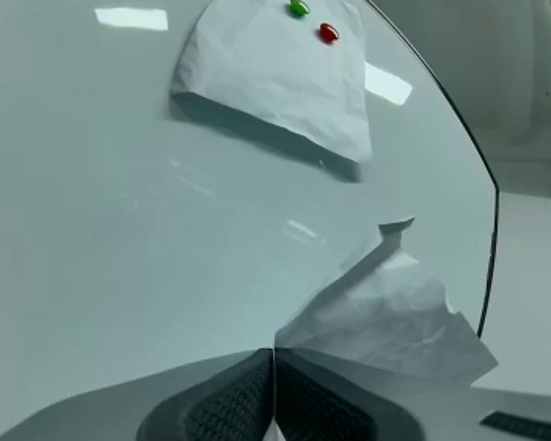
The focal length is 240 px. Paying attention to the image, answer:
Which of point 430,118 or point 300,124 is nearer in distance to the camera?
point 300,124

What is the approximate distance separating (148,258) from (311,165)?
160mm

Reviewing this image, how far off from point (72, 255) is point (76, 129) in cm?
8.9

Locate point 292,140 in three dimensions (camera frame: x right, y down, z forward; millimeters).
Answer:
(16, -74, 214)

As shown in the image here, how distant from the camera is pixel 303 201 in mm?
209

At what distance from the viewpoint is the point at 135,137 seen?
153 mm

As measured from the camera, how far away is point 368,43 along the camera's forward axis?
310 millimetres

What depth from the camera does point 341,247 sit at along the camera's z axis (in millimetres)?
222

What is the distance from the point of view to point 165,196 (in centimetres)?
15.7

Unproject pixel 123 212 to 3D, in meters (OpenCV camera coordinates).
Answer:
(-0.102, -0.006, 0.143)

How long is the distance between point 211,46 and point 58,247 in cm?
20.2

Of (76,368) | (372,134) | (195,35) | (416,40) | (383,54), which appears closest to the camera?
(76,368)

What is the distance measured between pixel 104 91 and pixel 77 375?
20.4 cm

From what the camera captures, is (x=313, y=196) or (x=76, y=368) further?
(x=313, y=196)

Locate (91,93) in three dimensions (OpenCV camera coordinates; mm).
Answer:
(-137, -98, 140)

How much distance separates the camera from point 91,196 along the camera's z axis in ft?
0.44

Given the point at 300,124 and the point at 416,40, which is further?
the point at 416,40

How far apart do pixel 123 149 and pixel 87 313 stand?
0.374 ft

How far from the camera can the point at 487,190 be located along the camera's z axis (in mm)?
465

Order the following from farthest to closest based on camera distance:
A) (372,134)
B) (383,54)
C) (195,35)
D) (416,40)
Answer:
1. (416,40)
2. (383,54)
3. (372,134)
4. (195,35)

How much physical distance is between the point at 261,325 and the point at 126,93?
20.9 centimetres

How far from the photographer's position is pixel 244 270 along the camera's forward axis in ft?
0.57

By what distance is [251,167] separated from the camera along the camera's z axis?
0.628 feet
